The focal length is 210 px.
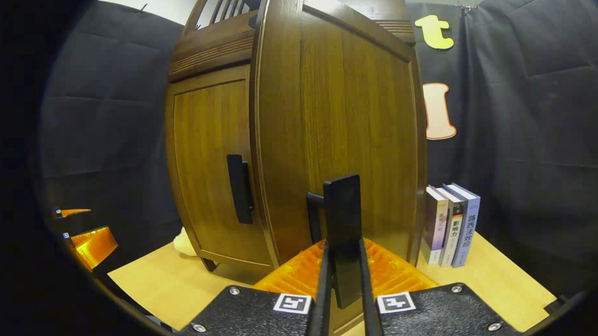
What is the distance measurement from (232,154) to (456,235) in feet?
1.816

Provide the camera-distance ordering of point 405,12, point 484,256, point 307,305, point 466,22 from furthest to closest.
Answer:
1. point 466,22
2. point 484,256
3. point 405,12
4. point 307,305

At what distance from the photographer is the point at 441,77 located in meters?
0.926

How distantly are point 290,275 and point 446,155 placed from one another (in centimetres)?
126.0

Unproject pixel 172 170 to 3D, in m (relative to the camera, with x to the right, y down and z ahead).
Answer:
(-0.310, 0.016, 0.444)

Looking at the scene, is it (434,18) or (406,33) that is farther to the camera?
(434,18)

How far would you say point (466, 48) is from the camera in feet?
2.538

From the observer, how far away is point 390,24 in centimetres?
27.8

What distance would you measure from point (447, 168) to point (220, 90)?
4.028 ft

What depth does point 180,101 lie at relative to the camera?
0.405 m

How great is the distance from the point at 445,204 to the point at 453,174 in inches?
32.12

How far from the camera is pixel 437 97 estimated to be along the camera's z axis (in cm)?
96.4

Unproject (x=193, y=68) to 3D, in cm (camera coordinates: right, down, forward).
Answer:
(-24.6, -23.0, 37.0)

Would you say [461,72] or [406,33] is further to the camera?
[461,72]

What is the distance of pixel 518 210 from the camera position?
0.535 meters

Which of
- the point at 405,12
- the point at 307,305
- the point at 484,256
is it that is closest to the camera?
the point at 307,305

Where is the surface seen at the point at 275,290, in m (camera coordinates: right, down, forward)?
(-0.015, 0.066, 0.085)

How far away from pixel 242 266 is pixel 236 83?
1.585ft

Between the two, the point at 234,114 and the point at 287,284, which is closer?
the point at 287,284

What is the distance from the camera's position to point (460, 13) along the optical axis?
0.697m

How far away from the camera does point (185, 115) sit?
1.343 feet

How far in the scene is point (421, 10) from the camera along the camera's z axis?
0.859 meters

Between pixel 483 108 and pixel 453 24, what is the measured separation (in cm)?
72.2
